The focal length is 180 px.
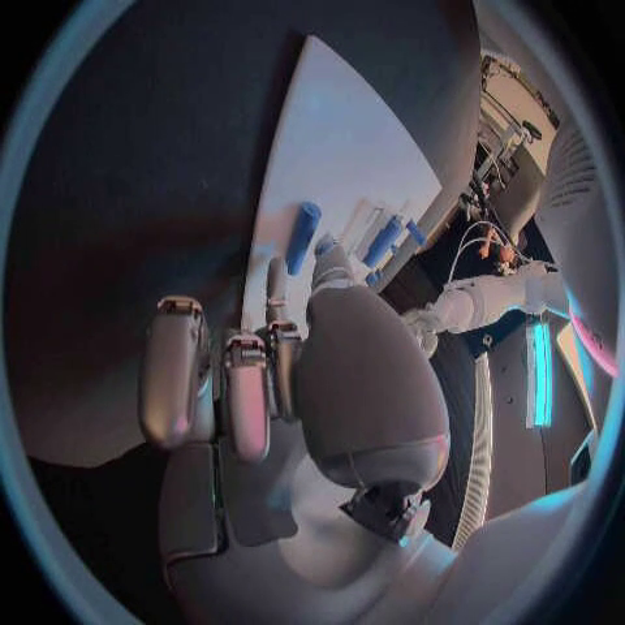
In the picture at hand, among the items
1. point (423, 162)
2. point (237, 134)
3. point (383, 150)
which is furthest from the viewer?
point (423, 162)

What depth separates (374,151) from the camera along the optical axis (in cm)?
11.6

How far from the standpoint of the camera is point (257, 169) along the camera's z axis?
0.084 m

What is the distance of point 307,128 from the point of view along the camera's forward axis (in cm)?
7.7

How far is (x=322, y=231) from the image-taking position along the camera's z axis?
0.514 feet

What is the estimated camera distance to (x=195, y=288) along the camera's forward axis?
0.113 metres

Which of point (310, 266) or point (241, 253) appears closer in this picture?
point (241, 253)

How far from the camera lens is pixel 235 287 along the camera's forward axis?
0.141 metres

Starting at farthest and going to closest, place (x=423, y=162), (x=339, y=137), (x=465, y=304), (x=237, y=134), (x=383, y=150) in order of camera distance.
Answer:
(x=465, y=304)
(x=423, y=162)
(x=383, y=150)
(x=339, y=137)
(x=237, y=134)

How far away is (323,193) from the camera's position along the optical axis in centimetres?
12.2

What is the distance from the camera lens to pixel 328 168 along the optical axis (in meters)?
0.107

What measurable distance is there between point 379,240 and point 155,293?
0.225m

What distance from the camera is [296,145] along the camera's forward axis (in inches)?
3.20

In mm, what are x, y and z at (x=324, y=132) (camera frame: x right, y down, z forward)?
(10, -86, 84)

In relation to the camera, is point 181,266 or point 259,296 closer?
point 181,266

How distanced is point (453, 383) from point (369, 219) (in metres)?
2.496

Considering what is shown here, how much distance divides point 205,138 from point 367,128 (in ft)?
0.353

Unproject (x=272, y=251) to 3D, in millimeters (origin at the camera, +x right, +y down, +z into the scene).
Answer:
(-28, -38, 135)

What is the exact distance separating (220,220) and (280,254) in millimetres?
58

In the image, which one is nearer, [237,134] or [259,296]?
[237,134]

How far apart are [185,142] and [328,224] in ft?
0.419

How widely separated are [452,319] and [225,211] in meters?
0.491

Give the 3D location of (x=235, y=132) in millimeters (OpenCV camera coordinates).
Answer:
(-34, -68, 62)
